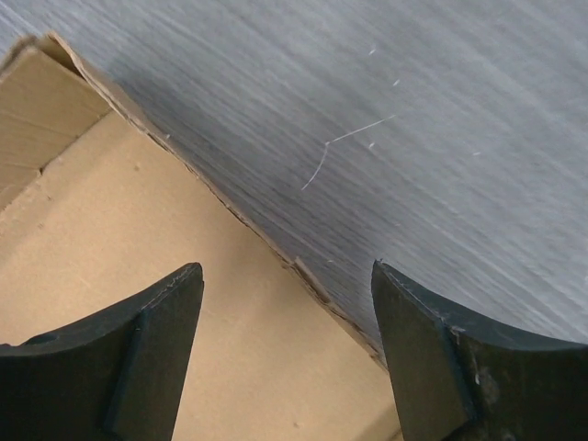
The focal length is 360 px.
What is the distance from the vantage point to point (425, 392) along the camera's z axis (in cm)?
9.0

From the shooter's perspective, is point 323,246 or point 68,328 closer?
point 68,328

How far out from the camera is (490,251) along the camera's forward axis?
0.197 metres

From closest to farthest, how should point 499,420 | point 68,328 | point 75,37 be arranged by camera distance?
point 499,420 < point 68,328 < point 75,37

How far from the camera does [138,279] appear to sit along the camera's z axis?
0.650ft

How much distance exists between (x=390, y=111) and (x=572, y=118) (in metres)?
0.097

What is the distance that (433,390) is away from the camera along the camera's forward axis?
86 millimetres

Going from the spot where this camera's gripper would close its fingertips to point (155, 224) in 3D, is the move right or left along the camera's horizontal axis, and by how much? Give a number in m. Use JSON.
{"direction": "left", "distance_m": 0.070}

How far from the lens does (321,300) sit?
7.85 inches

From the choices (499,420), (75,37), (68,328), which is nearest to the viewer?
(499,420)

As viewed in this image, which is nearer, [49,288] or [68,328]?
[68,328]

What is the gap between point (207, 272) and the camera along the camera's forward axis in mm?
198

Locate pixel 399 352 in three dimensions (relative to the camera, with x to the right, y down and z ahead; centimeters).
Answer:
(3.4, 4.0, 11.2)

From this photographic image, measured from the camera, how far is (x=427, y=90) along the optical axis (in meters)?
0.189

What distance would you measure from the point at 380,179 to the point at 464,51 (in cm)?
7.9

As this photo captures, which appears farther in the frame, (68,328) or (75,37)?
(75,37)

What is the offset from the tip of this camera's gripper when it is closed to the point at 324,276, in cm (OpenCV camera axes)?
(2.2, 1.0, 4.9)

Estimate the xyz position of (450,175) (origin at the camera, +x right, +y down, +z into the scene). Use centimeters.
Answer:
(8.7, -2.6, 19.3)

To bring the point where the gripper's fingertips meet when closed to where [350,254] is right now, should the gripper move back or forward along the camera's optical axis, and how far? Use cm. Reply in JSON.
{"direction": "forward", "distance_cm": 4.8}

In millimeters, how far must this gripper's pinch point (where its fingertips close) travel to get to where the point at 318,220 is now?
53

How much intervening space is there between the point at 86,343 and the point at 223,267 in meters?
0.129

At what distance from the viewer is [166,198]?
7.65 inches

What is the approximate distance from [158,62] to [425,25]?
141 mm

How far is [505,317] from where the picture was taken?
7.90 inches

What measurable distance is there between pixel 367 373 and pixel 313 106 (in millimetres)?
151

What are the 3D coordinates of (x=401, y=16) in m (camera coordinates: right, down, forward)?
(0.059, -0.108, 0.185)

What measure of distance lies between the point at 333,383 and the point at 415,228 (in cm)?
9.9
